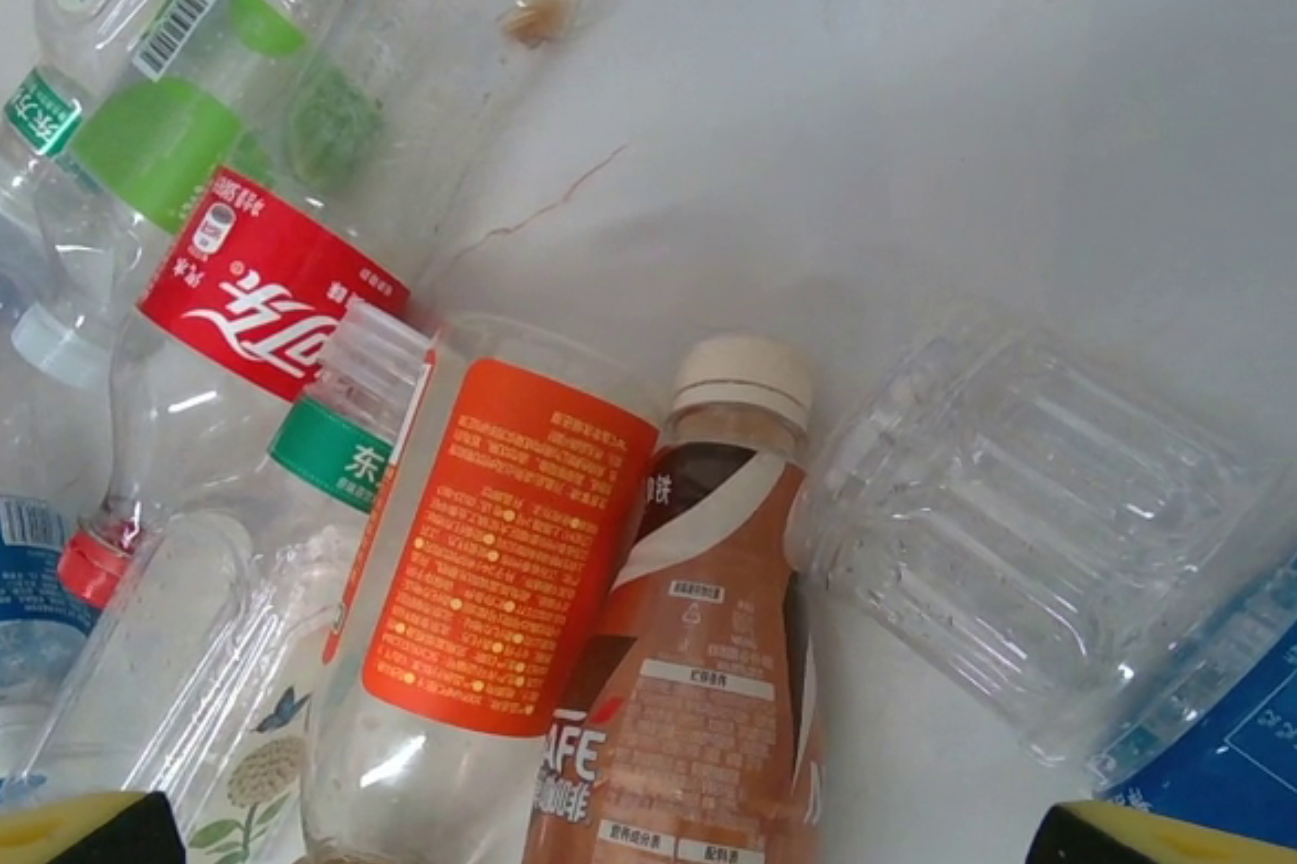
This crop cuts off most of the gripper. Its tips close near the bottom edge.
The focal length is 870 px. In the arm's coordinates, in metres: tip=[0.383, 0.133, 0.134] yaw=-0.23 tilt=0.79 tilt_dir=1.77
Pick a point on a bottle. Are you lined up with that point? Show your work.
Bottle: at (478, 582)
Going straight down, the gripper lands at: (748, 798)
Offset right in the picture ≈ -0.054 m
Offset up in the picture ≈ 0.042 m
Picture right, in the arm's axes = (cos(yaw), sin(yaw)) = (cos(-0.23), sin(-0.23)) = (0.974, -0.228)
Picture up, in the arm's axes = (-sin(yaw), cos(yaw)) = (0.228, 0.974)
Move = offset right × picture right + offset up × picture up = -0.054 × (0.974, -0.228) + 0.042 × (0.228, 0.974) = (-0.043, 0.053) m
Target = tip + move = (0.383, 0.133) + (-0.043, 0.053) = (0.340, 0.186) m
Distance to move = √((-0.043)² + 0.053²) = 0.068 m
Lined up (within 0.02 m)? 0.068 ≥ 0.02, so no
